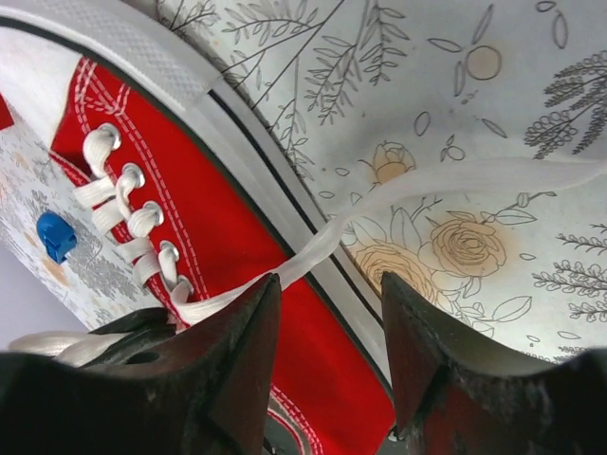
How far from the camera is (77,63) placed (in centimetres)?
14.7

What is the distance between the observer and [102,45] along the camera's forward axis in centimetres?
14.2

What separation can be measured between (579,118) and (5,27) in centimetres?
18.5

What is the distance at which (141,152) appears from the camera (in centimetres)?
15.4

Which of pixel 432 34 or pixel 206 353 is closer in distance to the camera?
pixel 206 353

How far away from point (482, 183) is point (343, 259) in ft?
0.236

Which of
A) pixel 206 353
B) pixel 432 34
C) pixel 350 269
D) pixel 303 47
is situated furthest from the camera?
pixel 350 269

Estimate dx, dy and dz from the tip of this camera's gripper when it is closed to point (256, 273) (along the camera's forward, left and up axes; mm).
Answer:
(12, 28, 2)

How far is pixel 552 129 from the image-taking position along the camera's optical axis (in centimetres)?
10.5

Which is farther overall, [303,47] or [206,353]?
[303,47]

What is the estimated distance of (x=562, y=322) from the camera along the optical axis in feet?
0.454

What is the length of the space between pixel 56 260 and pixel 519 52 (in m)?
0.425

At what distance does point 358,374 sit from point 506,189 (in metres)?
0.099

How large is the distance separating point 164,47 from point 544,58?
121 mm

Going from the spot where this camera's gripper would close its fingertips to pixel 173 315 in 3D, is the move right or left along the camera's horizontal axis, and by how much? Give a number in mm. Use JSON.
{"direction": "left", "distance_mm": 61}

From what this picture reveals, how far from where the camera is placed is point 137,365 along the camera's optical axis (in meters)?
0.071

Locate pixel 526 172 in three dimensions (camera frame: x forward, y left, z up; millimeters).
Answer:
(115, -65, 16)

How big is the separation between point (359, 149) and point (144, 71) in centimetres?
7.8

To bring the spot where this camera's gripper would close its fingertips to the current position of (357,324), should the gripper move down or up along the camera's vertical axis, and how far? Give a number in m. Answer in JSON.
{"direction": "down", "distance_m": 0.021}

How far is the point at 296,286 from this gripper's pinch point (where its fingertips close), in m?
0.019

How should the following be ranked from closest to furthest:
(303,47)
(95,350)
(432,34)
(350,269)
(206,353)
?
1. (206,353)
2. (432,34)
3. (303,47)
4. (95,350)
5. (350,269)

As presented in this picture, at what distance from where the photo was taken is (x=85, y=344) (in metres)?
0.160

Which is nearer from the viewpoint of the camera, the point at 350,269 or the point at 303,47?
the point at 303,47

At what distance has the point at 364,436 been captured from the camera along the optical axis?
0.592 feet

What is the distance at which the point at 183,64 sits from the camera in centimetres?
14.9

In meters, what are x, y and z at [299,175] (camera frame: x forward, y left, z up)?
(0.172, 0.001, 0.021)

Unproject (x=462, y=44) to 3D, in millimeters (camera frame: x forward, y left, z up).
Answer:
(106, -42, 49)
